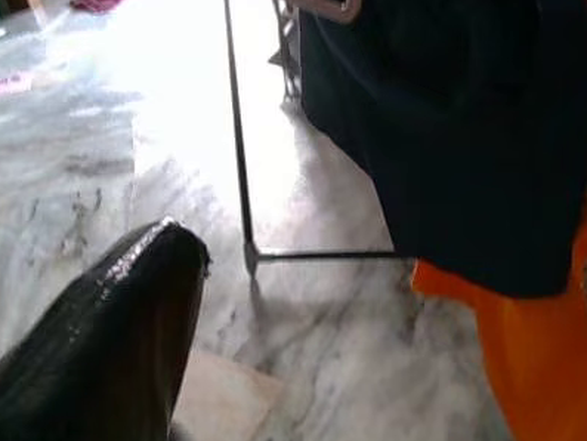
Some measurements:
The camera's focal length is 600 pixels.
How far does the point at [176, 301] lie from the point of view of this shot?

90 millimetres.

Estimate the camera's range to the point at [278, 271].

1135 millimetres.

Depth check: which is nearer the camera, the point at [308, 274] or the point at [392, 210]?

The point at [392, 210].

